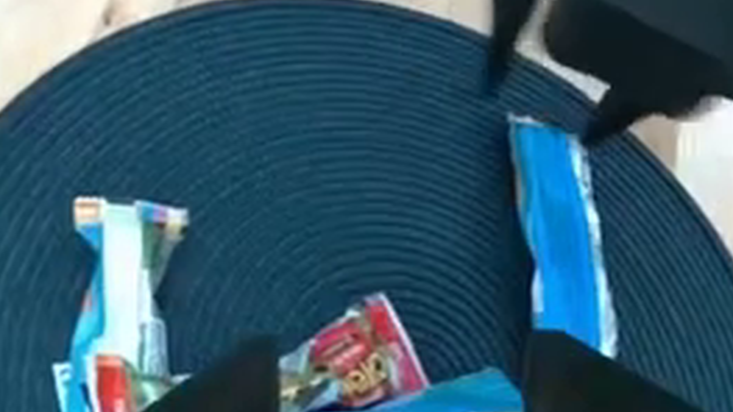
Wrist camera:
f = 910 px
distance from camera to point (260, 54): 16 in.
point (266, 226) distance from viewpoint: 14 in.
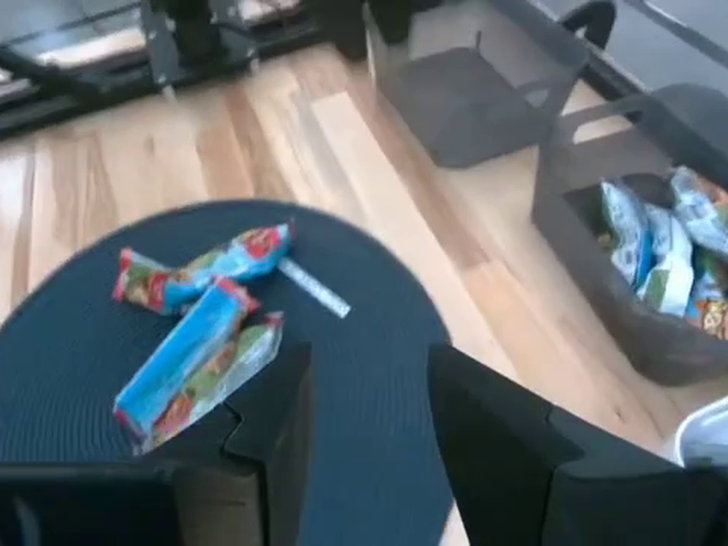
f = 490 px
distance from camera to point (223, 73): 23 in.
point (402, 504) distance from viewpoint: 12 in.
